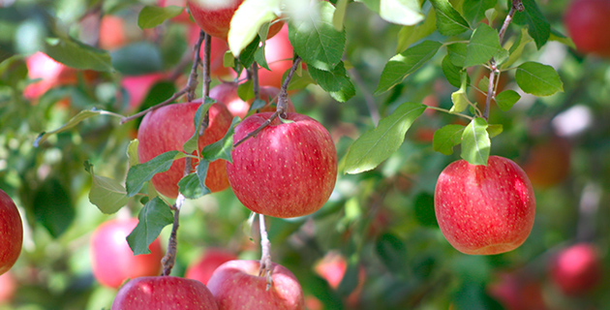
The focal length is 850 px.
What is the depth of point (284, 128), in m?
0.583
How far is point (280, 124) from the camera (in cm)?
58.9
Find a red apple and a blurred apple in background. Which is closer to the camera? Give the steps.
Red apple: pixel (283, 166), depth ≈ 57.6 cm
Blurred apple in background: pixel (120, 254), depth ≈ 105.0 cm
Compare the depths: 57.6 < 105.0
Closer to the camera: red apple
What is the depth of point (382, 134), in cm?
60.1
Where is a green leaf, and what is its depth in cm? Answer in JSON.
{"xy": [73, 123], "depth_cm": 62.5}
